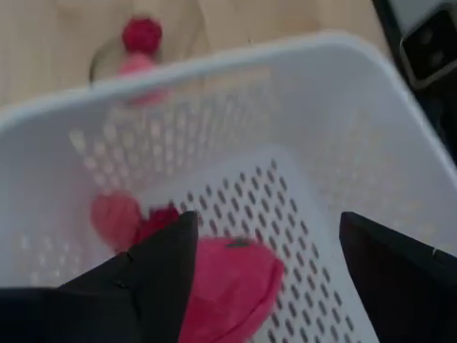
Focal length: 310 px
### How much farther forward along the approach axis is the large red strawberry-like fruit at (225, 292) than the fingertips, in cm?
2.7 cm or so.

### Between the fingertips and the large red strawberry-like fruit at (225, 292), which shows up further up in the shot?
In the shot, the fingertips appear further up.

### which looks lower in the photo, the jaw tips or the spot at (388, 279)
In the photo, the spot at (388, 279) appears lower than the jaw tips.

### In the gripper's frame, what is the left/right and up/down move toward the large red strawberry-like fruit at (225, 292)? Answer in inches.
The gripper should go 0.7 in to the left and 2.0 in down.

